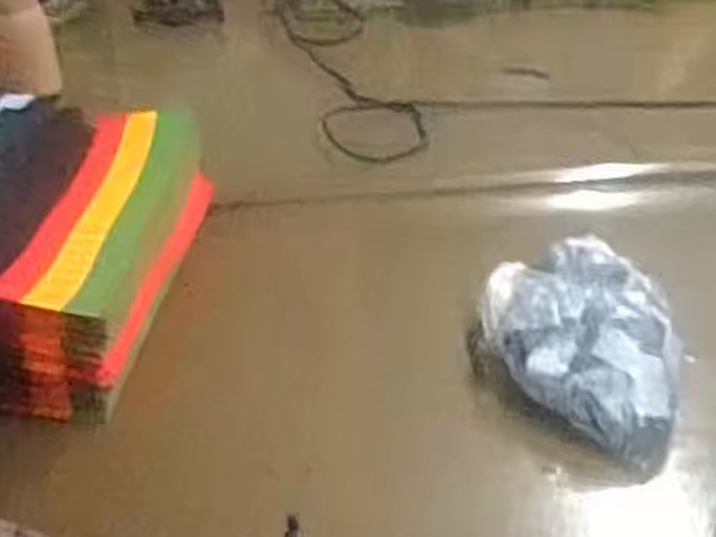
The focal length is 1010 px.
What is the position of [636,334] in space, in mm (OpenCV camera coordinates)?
(178, 43, 658)

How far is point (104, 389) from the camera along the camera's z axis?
68.9cm

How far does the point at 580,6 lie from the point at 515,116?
0.357 m

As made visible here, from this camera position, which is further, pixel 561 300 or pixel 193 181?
pixel 193 181

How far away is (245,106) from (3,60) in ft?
0.969

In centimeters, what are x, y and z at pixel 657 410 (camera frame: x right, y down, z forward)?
(18.8, 9.0, 64.7)

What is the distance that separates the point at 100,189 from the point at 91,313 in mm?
173

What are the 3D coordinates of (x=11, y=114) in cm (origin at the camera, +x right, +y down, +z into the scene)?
(-28.3, -12.5, 81.3)

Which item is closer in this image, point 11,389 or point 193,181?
point 11,389

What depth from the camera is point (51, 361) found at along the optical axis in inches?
26.71

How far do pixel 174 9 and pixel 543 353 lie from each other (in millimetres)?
1042

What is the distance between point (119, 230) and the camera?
76.1 centimetres

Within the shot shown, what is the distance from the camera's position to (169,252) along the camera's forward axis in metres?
0.831

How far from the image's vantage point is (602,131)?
117.1cm

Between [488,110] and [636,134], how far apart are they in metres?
0.183

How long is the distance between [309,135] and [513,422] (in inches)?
18.73

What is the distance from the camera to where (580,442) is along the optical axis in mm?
663

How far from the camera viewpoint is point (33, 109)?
838 mm

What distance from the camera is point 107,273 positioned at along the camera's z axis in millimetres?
709

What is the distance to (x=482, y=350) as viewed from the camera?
725mm
